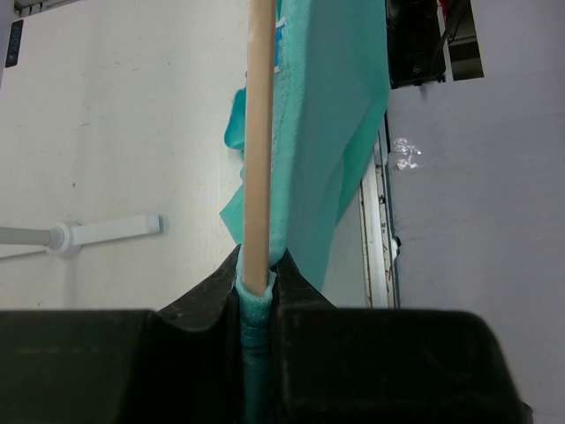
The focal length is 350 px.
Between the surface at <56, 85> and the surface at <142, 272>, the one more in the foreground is the surface at <142, 272>.
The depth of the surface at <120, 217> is 22.1in.
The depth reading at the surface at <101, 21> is 26.1in.
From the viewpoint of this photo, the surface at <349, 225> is 18.0in away.
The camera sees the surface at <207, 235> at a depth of 20.2in.
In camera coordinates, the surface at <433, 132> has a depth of 17.7in.
